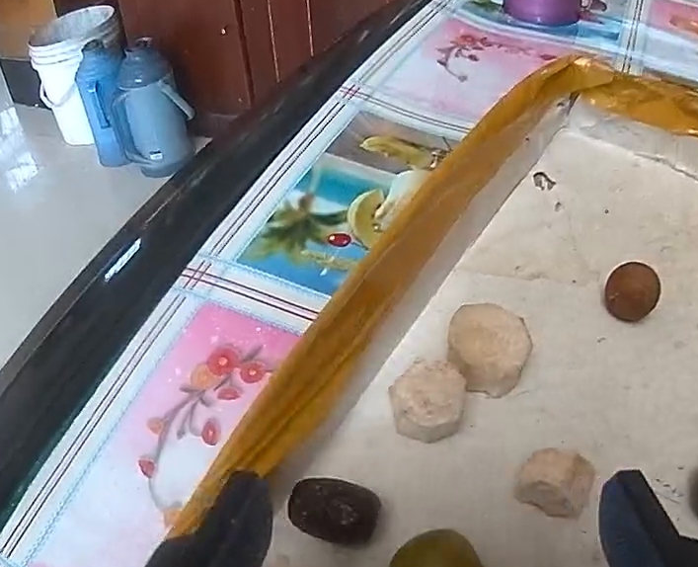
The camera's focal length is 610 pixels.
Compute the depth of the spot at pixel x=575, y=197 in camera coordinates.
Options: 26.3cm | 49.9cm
26.3cm
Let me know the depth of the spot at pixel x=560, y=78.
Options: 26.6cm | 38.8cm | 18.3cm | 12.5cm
26.6cm
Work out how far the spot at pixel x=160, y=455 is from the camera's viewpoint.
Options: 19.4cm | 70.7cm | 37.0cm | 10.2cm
19.4cm
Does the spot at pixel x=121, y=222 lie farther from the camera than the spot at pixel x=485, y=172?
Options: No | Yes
Yes
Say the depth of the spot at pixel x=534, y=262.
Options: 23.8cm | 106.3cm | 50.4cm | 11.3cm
23.8cm
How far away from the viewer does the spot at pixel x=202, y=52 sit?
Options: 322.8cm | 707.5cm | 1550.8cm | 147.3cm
147.3cm
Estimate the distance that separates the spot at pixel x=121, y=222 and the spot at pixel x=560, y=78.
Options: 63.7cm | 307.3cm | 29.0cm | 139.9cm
139.9cm
